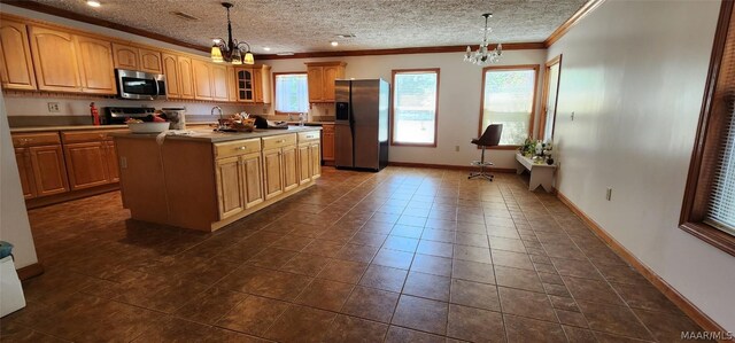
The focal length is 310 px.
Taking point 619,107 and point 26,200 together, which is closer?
point 619,107

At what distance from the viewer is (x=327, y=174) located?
19.1 feet

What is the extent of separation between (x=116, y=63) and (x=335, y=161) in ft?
12.6

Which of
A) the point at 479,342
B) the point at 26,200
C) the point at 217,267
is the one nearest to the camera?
the point at 479,342

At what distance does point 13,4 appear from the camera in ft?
11.9

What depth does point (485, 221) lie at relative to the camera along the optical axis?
10.9 feet

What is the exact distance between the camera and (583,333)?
64.4 inches

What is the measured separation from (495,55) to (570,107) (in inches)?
47.6

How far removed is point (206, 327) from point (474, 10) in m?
4.17

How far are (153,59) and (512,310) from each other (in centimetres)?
602

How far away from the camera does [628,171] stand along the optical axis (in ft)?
8.38

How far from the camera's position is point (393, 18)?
4.18m

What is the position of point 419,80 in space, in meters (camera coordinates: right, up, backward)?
(1.08, 1.88, -6.41)

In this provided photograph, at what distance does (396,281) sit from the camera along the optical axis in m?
2.15

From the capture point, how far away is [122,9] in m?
3.90

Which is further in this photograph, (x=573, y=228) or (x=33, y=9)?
(x=33, y=9)

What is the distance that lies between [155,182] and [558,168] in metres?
5.00

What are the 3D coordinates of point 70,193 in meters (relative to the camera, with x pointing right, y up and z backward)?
(-3.82, -0.28, -3.98)

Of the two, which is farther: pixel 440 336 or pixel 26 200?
pixel 26 200

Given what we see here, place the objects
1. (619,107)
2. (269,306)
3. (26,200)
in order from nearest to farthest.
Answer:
1. (269,306)
2. (619,107)
3. (26,200)

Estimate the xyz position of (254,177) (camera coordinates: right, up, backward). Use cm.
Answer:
(-124, -6, -340)

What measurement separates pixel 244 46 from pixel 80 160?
3405 millimetres

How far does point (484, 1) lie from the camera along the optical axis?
3502 mm
